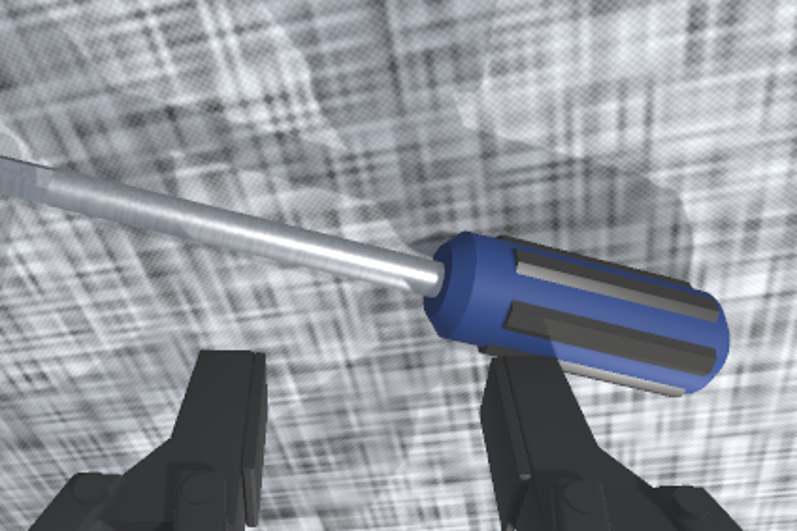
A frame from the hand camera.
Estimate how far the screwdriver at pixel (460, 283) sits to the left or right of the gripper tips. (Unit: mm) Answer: 13 millimeters right.
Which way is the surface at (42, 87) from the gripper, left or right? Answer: Left.
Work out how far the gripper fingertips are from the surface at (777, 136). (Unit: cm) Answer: 8 centimeters.
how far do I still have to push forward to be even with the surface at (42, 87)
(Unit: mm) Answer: 21 millimeters.
